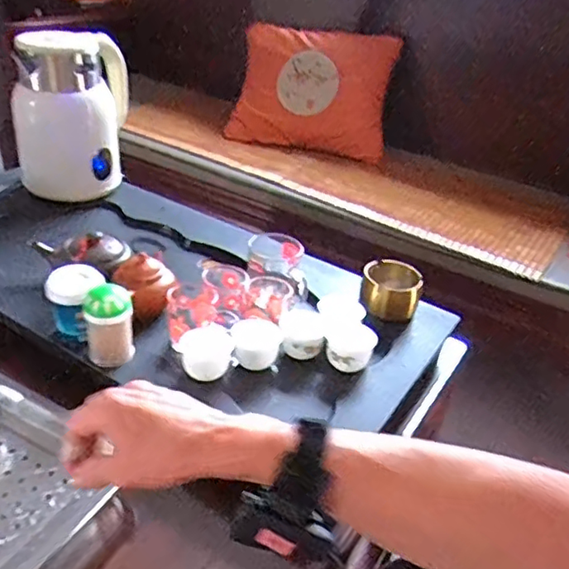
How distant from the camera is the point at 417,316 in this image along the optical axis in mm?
800

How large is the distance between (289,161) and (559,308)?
76.9 cm

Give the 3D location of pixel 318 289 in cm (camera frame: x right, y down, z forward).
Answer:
(4.9, 0.6, 84.3)

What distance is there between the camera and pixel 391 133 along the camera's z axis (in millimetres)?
1978

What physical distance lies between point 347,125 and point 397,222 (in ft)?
1.386

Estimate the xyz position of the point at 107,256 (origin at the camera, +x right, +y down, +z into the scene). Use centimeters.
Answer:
(-23.6, -3.7, 78.8)

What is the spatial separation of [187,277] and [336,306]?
10.02 inches

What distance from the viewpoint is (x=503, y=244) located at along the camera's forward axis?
1.366 meters

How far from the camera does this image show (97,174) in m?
0.957

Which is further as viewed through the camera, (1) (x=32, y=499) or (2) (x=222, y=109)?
(2) (x=222, y=109)

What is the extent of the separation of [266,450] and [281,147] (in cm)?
149.9

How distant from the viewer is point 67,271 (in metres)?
0.679

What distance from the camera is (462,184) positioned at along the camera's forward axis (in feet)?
6.222

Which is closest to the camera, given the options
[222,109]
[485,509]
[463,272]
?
[485,509]

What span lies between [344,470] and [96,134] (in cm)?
74.3

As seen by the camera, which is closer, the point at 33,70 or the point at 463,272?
the point at 33,70

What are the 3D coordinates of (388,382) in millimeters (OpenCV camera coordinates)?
(122, 115, 697)

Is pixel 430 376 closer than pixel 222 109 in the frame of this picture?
Yes

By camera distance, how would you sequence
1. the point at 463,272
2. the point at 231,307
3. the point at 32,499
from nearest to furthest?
the point at 32,499
the point at 231,307
the point at 463,272

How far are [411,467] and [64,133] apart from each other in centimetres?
77.2

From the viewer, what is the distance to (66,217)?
36.81 inches

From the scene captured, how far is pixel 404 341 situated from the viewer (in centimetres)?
75.4

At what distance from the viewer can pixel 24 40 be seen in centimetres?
87.4
